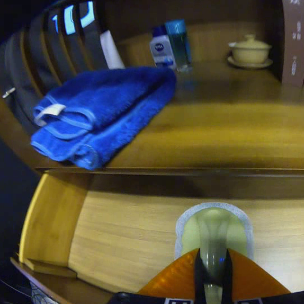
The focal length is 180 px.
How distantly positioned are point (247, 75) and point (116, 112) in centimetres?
22.9

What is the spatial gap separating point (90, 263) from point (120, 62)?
1.462 ft

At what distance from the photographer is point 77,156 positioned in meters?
0.198

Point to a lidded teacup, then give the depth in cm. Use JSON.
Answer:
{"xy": [249, 50], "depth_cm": 24.1}

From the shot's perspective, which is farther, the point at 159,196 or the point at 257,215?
the point at 159,196

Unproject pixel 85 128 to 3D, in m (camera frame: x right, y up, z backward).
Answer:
(-0.075, 0.032, -0.196)

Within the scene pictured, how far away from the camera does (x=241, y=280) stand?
6.9 centimetres

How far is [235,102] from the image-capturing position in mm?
206

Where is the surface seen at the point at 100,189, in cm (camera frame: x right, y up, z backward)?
(-10.1, -7.6, -33.4)

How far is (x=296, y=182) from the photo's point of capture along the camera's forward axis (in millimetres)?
206

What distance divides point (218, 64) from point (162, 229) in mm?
369

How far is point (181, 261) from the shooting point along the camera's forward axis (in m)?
0.106

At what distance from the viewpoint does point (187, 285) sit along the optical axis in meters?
0.074

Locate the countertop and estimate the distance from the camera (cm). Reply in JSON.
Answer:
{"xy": [245, 131], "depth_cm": 16.2}

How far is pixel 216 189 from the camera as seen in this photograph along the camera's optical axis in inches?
9.87

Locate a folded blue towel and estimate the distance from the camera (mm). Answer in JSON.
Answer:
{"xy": [98, 111], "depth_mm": 184}

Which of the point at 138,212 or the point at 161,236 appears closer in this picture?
the point at 161,236

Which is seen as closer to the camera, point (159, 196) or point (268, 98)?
point (268, 98)

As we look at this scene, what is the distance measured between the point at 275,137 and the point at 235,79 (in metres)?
0.169

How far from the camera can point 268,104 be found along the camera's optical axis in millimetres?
186
